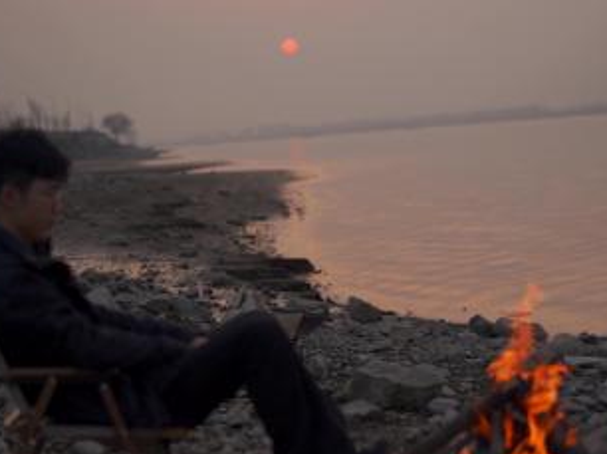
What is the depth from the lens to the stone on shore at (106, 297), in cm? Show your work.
Edges: (86, 295), (120, 305)
Real span across the view ≈ 36.0 cm
Span in the image = sqrt((120 - 86)^2 + (305 - 295)^2) = 35 px
Focal length ≈ 930 px
Distance = focal length * real span / span in the image = 930 * 36.0 / 35 = 956.6 cm
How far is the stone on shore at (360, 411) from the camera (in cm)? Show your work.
Edges: (340, 410), (381, 410)
Real span across the view ≈ 28.2 cm
Span in the image = 381 - 340 = 41 px
Distance = focal length * real span / span in the image = 930 * 28.2 / 41 = 639.7 cm
